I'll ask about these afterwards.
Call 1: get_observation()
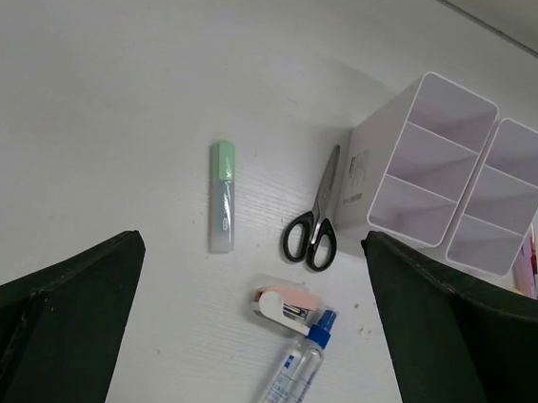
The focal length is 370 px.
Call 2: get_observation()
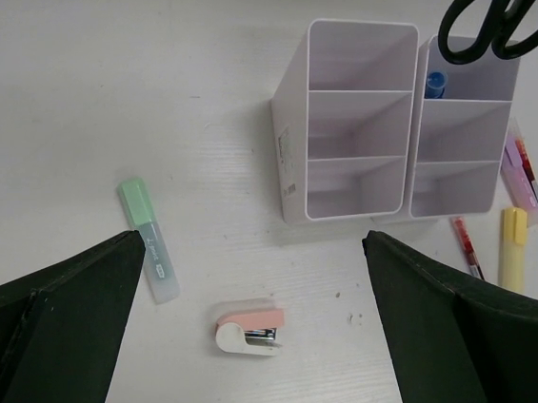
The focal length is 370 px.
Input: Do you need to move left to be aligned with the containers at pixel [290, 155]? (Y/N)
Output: N
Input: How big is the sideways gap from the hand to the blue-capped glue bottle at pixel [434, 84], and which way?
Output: 14.6 centimetres right
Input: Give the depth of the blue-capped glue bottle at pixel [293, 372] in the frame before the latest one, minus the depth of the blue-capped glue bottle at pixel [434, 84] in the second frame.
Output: 7.4 centimetres
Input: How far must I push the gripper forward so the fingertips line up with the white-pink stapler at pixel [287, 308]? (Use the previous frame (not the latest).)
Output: 6.9 centimetres
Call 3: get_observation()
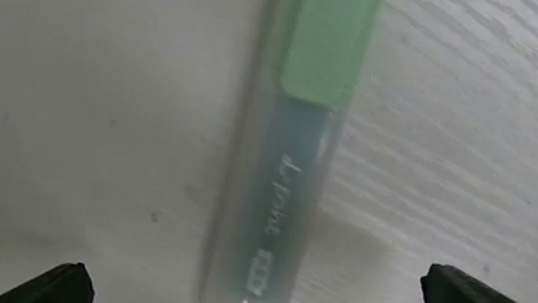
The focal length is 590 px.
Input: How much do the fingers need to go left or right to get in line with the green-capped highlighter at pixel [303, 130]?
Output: 1.2 centimetres right
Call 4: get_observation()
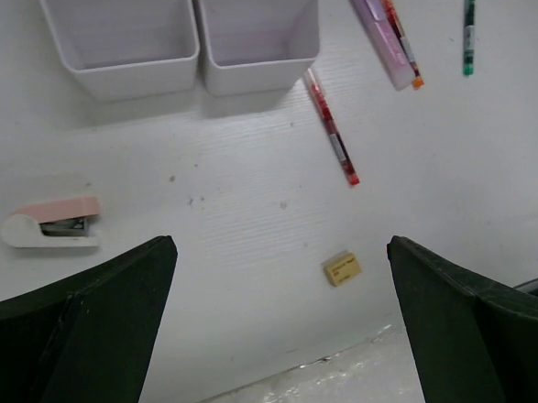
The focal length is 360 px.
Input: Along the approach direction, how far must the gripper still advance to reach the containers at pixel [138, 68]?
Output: 16.3 centimetres
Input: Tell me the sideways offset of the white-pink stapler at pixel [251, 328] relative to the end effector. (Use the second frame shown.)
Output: 0.9 centimetres left
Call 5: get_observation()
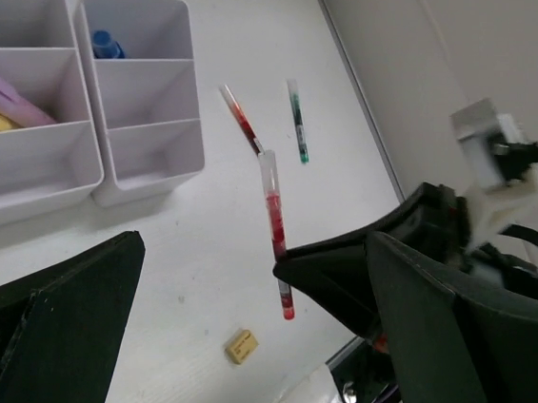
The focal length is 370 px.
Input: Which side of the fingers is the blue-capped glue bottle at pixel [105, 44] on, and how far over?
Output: 12.1 centimetres left
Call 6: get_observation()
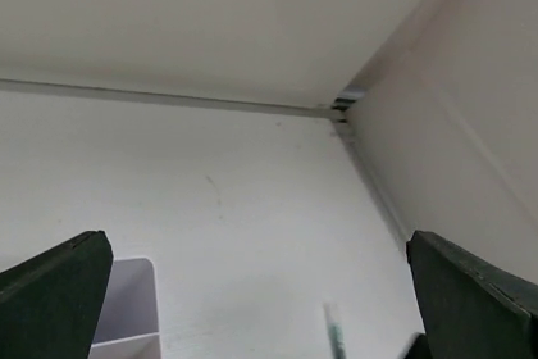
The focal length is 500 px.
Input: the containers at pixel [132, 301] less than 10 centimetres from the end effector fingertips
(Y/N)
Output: N
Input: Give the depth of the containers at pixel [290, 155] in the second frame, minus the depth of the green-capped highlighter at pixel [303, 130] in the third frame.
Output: 20.1 centimetres
